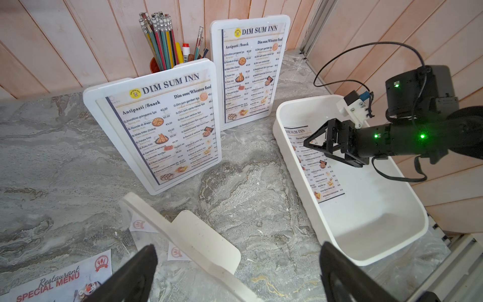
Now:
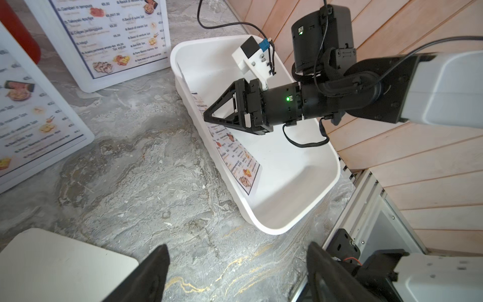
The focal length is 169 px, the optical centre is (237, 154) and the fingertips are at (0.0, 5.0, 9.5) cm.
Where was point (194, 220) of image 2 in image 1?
[279, 234]
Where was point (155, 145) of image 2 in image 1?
[255, 170]
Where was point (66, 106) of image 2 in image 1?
[219, 140]
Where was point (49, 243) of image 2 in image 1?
[194, 222]
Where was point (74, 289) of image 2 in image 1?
[203, 256]
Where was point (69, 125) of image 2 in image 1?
[215, 151]
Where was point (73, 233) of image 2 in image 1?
[204, 219]
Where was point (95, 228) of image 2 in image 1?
[216, 220]
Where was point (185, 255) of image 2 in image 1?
[270, 260]
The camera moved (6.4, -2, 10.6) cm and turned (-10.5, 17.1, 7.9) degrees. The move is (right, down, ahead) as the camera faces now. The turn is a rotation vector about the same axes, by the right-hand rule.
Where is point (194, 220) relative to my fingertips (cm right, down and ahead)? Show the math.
In image 1: (279, 234)
Lens distortion: small
Corrected for the turn = (279, 234) rotated by (10.5, -17.1, -7.9) degrees = (234, 194)
Parallax in x = 234 - 194 = 40 px
Pixels from centre = 234 - 237 = -3 px
Depth = (focal length * move right - pixels from centre * move ahead) / parallax = (169 * 6.4 - (-3) * 10.6) / 40 = (1081.6 - (-31.8)) / 40 = 1113.4 / 40 = 27.8 cm
Right of the camera ≈ -7.0 cm
Down from the camera ≈ 10.1 cm
From the fingertips = (right, down, depth) - fingertips = (-7.0, 10.1, 27.8) - (0.0, 5.0, 9.5) = (-7.0, 5.1, 18.3) cm
Would closing now pinch that exact spot? no
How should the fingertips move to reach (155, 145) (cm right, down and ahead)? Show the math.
In image 1: (255, 170)
Lens distortion: small
Corrected for the turn = (255, 170) rotated by (10.5, -17.1, -7.9) degrees = (204, 140)
Parallax in x = 204 - 155 = 49 px
Pixels from centre = 204 - 237 = -33 px
Depth = (focal length * move right - pixels from centre * move ahead) / parallax = (169 * 6.4 - (-33) * 10.6) / 49 = (1081.6 - (-349.8)) / 49 = 1431.4 / 49 = 29.2 cm
Right of the camera = (x - centre x) * depth / focal length = (155 - 237) * 29.2 / 169 = -14.2 cm
Down from the camera = (y - centre y) * depth / focal length = (145 - 154) * 29.2 / 169 = -1.6 cm
From the fingertips = (right, down, depth) - fingertips = (-14.2, -1.6, 29.2) - (0.0, 5.0, 9.5) = (-14.2, -6.6, 19.7) cm
Would closing now pinch that exact spot? no
